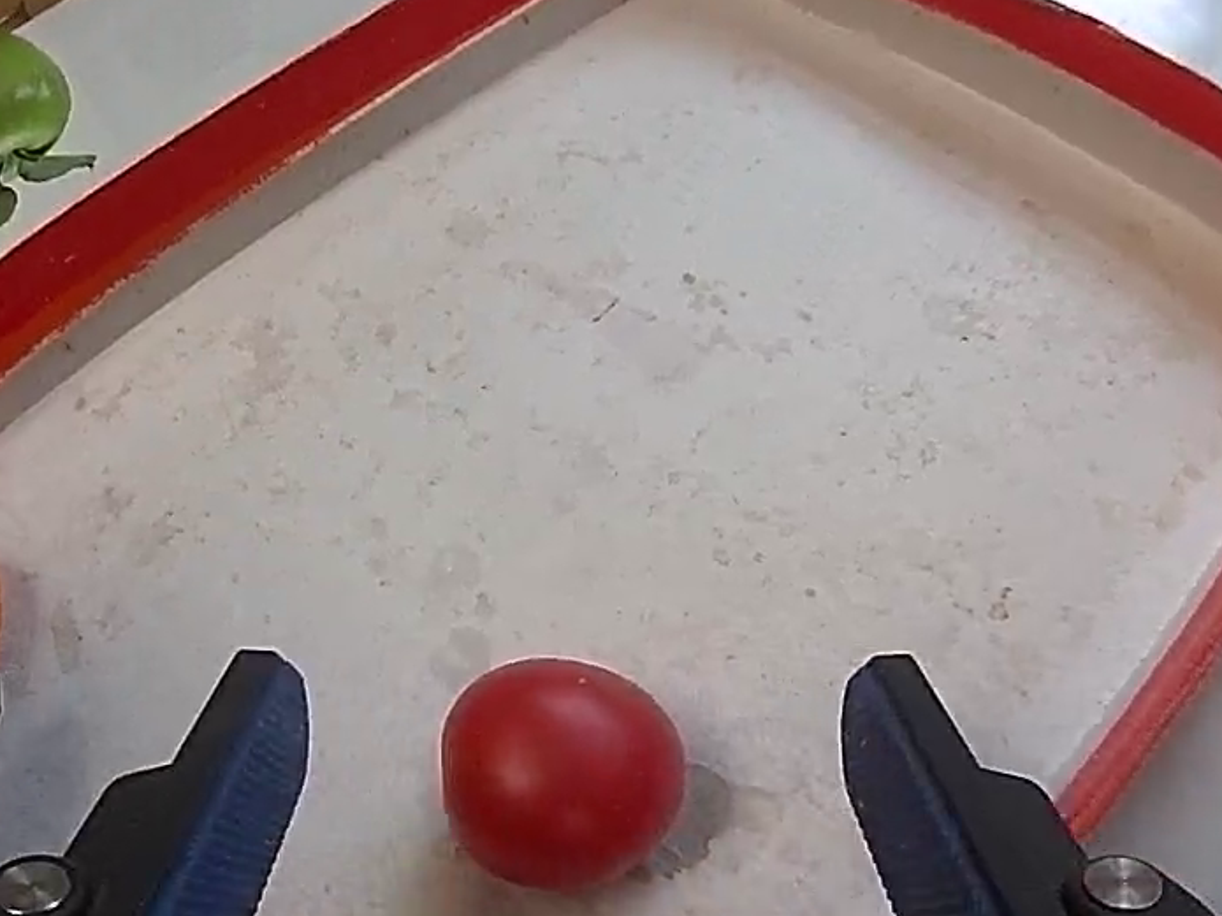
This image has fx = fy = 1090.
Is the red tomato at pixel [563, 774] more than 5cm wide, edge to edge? no
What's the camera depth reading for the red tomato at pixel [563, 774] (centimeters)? 13.0cm
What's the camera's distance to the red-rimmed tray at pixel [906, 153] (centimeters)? 22.1cm
